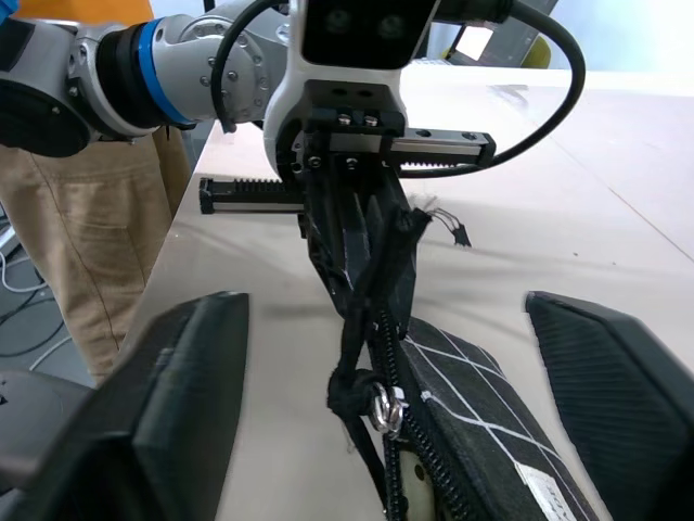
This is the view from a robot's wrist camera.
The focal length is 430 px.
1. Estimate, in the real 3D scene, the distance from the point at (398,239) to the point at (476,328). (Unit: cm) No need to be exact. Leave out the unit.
18
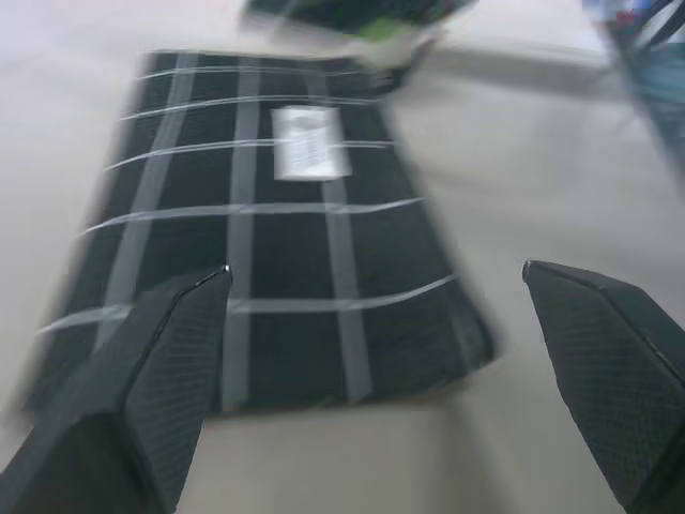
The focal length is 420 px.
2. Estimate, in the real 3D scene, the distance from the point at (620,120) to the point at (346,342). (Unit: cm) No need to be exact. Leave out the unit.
26
